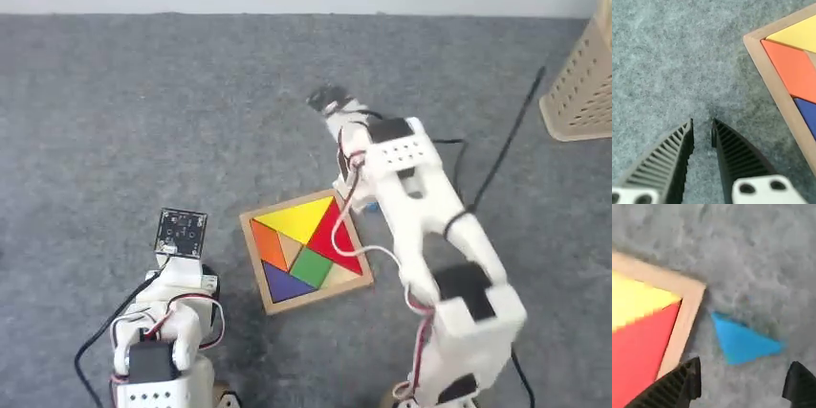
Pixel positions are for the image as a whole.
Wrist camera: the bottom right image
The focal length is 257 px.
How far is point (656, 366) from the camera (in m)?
0.148
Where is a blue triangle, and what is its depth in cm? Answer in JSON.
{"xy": [744, 342], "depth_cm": 15.0}
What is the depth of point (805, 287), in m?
0.149
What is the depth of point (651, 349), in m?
0.144
